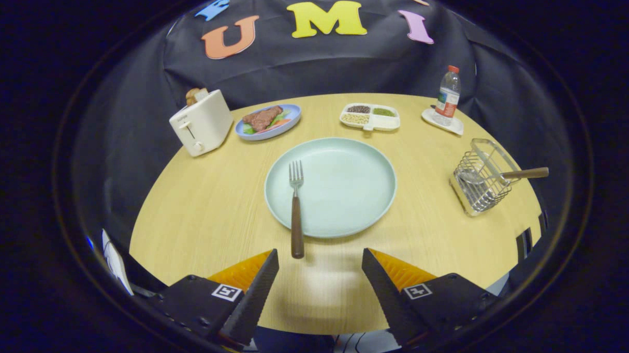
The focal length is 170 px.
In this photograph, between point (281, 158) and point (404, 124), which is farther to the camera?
point (404, 124)

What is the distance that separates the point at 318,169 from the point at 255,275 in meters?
0.232

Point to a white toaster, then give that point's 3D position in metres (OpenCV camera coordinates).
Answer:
(201, 125), at (-0.309, -0.159, 0.355)

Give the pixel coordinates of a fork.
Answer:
(297,213)

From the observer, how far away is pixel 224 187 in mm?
305

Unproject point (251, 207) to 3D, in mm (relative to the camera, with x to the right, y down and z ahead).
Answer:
(-105, 58, 259)

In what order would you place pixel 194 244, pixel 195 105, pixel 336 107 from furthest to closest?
1. pixel 336 107
2. pixel 195 105
3. pixel 194 244

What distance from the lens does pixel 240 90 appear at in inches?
26.80

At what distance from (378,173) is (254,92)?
775 mm

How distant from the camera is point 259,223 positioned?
0.234 metres

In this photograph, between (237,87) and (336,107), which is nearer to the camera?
(336,107)

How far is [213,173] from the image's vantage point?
0.346 m

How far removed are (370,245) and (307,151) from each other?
0.229 m

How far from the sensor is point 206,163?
38.9cm

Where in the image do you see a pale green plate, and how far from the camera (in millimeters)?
(350, 197), 243 millimeters

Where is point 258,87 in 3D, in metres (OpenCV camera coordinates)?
(-0.290, -0.514, 0.684)

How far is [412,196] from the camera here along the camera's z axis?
0.228 m

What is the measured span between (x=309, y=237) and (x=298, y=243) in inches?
2.11

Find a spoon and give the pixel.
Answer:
[506,174]

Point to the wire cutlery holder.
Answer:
(480, 179)

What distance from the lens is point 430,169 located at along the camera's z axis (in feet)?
0.864

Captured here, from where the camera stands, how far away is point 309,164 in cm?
30.9

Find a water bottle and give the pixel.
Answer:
(447,96)
